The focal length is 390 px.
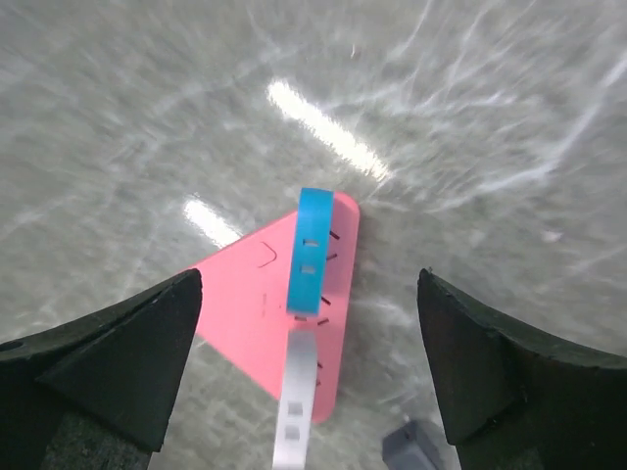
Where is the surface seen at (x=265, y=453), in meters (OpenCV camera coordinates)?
(-0.042, 0.168, 0.291)

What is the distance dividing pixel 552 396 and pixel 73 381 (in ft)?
0.284

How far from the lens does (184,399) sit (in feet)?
0.981

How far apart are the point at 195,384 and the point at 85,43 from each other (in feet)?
0.904

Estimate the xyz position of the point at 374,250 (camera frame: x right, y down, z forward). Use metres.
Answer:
(0.037, 0.012, 0.268)

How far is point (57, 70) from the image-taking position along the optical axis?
0.298m

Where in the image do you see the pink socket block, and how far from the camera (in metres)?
(259, 313), 0.242 metres

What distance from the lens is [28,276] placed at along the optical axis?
1.033ft

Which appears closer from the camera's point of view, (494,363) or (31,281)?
(494,363)

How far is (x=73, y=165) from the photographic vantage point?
0.988 feet

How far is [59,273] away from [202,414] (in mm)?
162

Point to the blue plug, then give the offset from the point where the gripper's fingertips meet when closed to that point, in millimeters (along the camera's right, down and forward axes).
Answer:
(311, 250), offset (1, -10, 33)

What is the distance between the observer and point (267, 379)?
0.245 m

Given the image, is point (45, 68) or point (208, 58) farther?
point (45, 68)

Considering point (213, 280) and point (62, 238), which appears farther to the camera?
point (62, 238)

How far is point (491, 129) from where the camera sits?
9.85 inches

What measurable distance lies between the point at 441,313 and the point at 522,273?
0.547 ft

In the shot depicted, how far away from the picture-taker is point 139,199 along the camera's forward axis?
11.57 inches

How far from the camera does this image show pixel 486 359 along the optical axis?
8.5 cm
